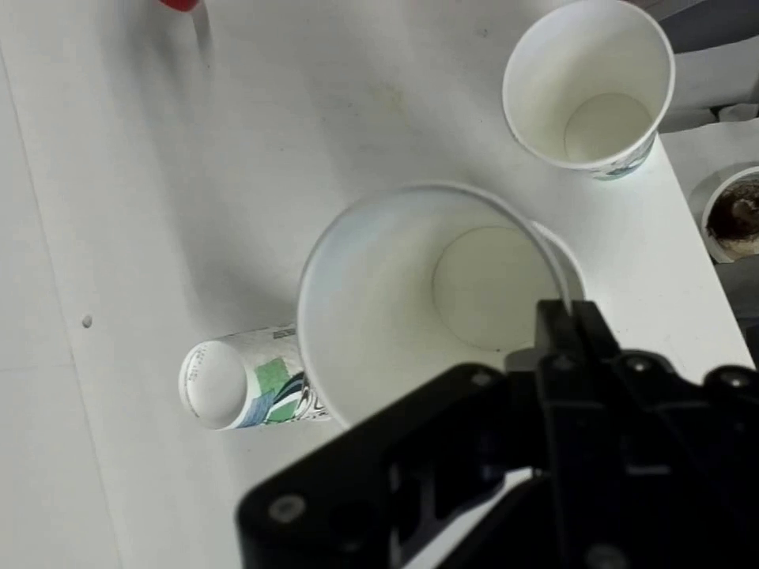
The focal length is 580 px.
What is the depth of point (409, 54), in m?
0.459
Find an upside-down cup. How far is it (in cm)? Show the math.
Pixel: (265, 384)
Edge pixels: (245, 332), (257, 426)
Apparent span = sqrt((257 - 245)**2 + (426 - 332)**2) = 95 px
Real span ~ 6.3 cm
Distance from the camera = focal length * real span / apparent span = 580 * 6.3 / 95 = 38.5 cm
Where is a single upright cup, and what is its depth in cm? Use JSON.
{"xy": [590, 71], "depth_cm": 36.7}
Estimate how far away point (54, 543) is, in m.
0.514
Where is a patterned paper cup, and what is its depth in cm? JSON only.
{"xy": [377, 292], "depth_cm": 23.3}
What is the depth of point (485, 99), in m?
0.436
